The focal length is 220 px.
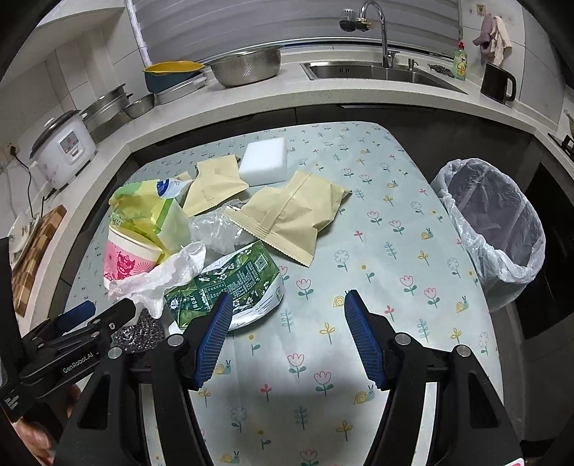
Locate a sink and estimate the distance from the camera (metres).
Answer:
(380, 72), 0.706 metres

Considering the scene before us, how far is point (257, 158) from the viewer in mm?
331

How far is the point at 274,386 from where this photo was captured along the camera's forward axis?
0.169 m

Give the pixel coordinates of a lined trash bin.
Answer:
(492, 219)

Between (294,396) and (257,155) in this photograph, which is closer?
(294,396)

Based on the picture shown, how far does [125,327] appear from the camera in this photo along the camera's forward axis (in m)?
0.177

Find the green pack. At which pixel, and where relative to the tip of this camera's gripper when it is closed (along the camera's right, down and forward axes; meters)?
(230, 283), offset (-0.059, 0.005, 0.082)

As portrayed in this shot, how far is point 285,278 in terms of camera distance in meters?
0.235

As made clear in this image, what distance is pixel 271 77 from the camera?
0.579 metres

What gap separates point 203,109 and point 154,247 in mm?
425

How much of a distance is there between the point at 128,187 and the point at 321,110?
46.0cm

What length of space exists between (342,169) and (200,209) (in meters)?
0.227

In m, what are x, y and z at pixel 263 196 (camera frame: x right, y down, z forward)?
(-0.027, -0.047, 0.231)

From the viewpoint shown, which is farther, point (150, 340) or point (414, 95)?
point (414, 95)

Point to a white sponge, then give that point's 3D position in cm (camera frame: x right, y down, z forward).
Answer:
(264, 161), at (-3.7, -12.1, 32.2)

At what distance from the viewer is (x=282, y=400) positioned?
0.525ft

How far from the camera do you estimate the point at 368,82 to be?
454 millimetres

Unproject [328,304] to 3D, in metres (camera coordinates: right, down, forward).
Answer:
(0.038, 0.062, 0.209)

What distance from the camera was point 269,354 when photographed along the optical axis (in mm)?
188

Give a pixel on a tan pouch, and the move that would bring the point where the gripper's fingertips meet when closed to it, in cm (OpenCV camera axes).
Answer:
(291, 219), offset (0.2, -6.0, 10.2)

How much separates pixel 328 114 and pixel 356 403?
1.878 feet

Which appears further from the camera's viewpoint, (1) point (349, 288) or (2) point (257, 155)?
(2) point (257, 155)
